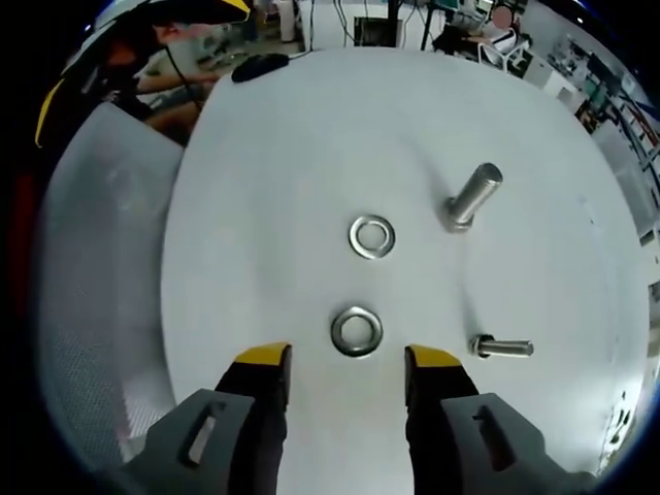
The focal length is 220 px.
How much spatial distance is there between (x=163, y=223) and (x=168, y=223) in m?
0.014

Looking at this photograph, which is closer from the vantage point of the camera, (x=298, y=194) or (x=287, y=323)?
(x=287, y=323)

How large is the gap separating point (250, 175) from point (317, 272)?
0.118 meters

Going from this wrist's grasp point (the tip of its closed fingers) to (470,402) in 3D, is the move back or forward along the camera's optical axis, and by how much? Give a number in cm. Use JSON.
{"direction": "back", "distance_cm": 7.5}

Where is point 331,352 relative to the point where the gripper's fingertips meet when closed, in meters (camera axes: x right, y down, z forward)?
(-0.009, 0.006, 0.013)

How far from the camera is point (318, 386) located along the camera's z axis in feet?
0.426

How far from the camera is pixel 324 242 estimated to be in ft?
0.540

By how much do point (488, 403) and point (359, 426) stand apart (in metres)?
0.108

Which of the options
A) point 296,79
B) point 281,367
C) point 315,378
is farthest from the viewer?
point 296,79

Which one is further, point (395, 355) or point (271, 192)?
point (271, 192)

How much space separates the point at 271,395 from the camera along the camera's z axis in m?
0.068

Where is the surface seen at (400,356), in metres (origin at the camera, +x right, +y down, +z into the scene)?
(0.042, 0.072, 0.135)

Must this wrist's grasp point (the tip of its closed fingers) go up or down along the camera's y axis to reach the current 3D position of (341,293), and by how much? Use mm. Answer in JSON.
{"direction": "up", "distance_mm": 33}

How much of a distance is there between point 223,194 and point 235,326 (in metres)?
0.124

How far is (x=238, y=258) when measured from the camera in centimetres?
16.3

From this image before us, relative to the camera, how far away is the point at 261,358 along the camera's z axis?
0.288ft

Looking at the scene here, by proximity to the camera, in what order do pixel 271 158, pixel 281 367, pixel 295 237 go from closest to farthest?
pixel 281 367
pixel 295 237
pixel 271 158

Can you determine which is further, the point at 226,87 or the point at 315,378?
the point at 226,87

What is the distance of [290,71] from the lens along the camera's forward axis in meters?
0.273

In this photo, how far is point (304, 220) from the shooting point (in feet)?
0.563

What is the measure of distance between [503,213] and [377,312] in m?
0.158

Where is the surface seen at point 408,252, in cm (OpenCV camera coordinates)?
(5.3, 0.0, 16.0)

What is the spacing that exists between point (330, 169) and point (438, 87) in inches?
10.12

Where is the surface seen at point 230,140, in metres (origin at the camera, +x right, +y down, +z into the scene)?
(-0.129, -0.133, 0.213)

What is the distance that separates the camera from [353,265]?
158 millimetres

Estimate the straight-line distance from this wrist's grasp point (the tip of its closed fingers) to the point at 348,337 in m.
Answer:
0.016

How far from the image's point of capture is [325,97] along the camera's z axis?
0.763 ft
